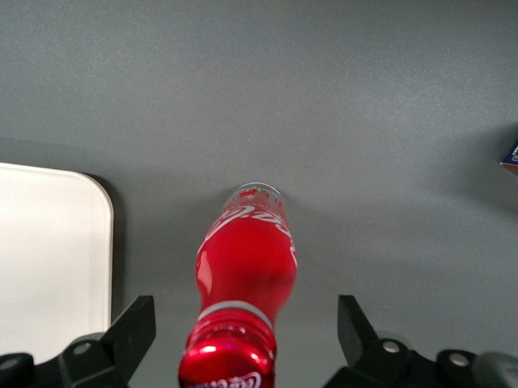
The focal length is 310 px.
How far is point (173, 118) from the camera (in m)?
0.255
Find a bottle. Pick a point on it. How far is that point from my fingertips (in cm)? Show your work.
Where the fingertips would meet: at (243, 301), depth ≈ 15.5 cm
Bottle: at (247, 258), depth ≈ 13.1 cm
Ahead = object depth - fingertip depth = 13.1 - 15.5 = -2.4 cm
Right of the fingertips ≈ 0.3 cm
Down from the fingertips ≈ -2.7 cm
Distance = sqrt(ahead^2 + right^2 + down^2) = sqrt((-2.4)^2 + 0.3^2 + (-2.7)^2) = 3.6 cm
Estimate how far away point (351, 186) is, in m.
0.266
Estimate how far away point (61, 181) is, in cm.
26.2
